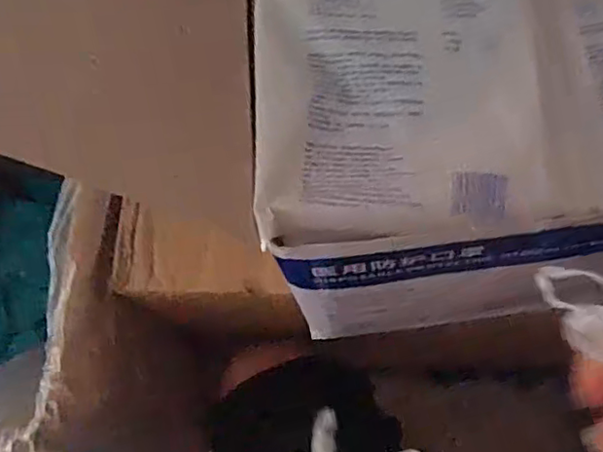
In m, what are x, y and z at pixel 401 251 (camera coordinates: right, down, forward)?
(0.043, 0.011, 0.256)

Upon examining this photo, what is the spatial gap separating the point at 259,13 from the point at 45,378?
10.71 inches

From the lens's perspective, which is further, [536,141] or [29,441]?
[29,441]

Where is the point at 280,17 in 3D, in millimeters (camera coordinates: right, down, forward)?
(-8, -92, 273)

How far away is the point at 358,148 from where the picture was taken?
257mm

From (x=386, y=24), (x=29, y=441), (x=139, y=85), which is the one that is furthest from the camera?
(x=139, y=85)

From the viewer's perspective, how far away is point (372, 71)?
0.875 ft

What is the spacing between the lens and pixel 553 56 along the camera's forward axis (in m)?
0.28

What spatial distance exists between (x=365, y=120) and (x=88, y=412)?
0.28 meters

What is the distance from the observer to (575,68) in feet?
0.91

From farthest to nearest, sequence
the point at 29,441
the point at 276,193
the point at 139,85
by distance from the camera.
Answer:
the point at 139,85
the point at 29,441
the point at 276,193

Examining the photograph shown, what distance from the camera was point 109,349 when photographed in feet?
1.41

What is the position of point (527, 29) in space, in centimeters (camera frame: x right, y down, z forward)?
(10.4, -8.9, 27.1)

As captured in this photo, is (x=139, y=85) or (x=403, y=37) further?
(x=139, y=85)

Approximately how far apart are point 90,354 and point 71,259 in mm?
64

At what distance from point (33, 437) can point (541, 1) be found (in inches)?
14.95

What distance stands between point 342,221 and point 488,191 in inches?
2.43

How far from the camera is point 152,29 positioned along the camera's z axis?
455 millimetres

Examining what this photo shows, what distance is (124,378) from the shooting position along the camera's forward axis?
44.8 centimetres

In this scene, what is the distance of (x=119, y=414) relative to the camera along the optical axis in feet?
1.45

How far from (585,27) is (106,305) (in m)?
0.34

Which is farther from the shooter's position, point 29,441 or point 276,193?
point 29,441

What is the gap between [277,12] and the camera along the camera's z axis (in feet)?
0.90
